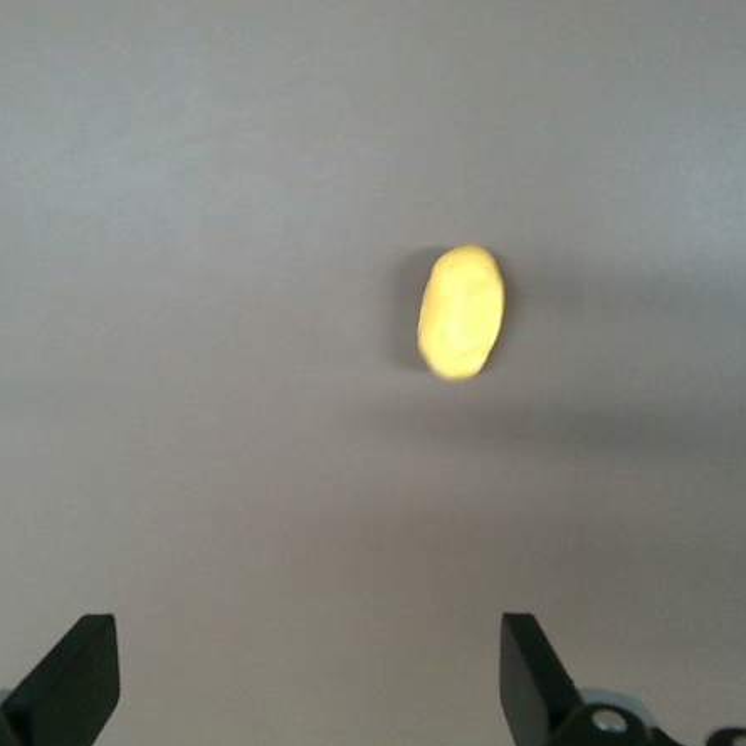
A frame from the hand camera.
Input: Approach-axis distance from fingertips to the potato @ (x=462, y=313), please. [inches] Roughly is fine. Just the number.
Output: 11
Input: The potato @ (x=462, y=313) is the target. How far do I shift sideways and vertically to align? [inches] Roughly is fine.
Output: right 3 and up 4
